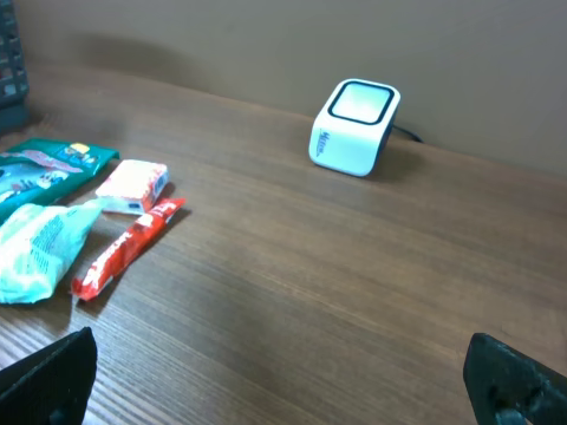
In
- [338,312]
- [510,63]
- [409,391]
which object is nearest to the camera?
[409,391]

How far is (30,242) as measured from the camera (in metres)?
0.30

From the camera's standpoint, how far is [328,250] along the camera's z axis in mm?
378

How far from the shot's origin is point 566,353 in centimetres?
29.7

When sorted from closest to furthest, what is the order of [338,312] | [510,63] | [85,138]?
[338,312]
[510,63]
[85,138]

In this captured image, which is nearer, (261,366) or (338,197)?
(261,366)

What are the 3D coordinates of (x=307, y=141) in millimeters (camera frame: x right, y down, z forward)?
(36, -108, 578)

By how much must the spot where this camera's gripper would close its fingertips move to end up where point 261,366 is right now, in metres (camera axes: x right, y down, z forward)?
(-0.015, 0.075, 0.177)

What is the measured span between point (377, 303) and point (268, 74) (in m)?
0.47

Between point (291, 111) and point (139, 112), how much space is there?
0.26 m

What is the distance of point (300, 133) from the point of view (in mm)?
600

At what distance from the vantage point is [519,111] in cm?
52.3

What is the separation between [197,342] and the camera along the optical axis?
28.4cm

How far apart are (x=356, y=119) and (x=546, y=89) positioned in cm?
25.4

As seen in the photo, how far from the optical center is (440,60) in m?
0.53

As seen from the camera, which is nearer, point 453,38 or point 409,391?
point 409,391

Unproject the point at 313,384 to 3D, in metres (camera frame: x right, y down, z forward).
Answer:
(0.021, 0.118, 0.264)

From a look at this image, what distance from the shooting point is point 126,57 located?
2.568 ft

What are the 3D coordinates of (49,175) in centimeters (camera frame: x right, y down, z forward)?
(-26.2, -4.1, 42.3)

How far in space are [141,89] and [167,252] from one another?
1.579 feet

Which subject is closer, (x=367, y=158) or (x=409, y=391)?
(x=409, y=391)

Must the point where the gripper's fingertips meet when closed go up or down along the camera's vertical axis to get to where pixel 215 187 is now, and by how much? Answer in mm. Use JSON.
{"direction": "up", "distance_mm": 65}

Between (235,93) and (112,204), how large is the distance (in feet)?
1.27

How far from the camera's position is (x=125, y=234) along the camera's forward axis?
0.35 m

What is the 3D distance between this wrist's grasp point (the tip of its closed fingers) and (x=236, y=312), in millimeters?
223

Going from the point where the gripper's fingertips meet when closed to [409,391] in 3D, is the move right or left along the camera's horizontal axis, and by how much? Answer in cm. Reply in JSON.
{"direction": "right", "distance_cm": 8.7}

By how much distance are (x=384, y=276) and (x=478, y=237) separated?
135mm
